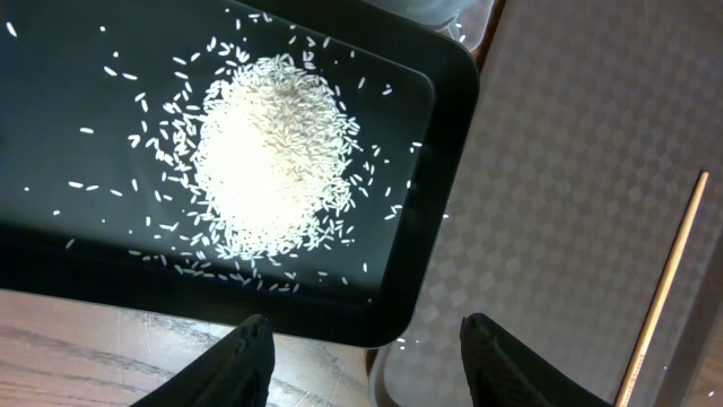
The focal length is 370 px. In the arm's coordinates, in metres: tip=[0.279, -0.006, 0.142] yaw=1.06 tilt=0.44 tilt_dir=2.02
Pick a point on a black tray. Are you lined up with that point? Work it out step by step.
Black tray: at (61, 97)
Going straight down, the gripper lands at: (302, 233)
Error right in the picture ≈ -0.130 m
Error up in the picture ≈ 0.079 m
Picture right, in the arm's axes = (cos(yaw), sin(yaw)) = (cos(1.06), sin(1.06)) = (0.489, 0.872)
Picture up, in the arm's axes = (-sin(yaw), cos(yaw)) = (-0.872, 0.489)
Move = error right × picture right + error up × picture up = -0.130 × (0.489, 0.872) + 0.079 × (-0.872, 0.489) = (-0.132, -0.075) m
Target = tip + move = (0.279, -0.006) + (-0.132, -0.075) = (0.147, -0.081) m
Length of the move = √((-0.132)² + (-0.075)²) = 0.152 m
Lined up (within 0.02 m)? 0.152 ≥ 0.02, so no
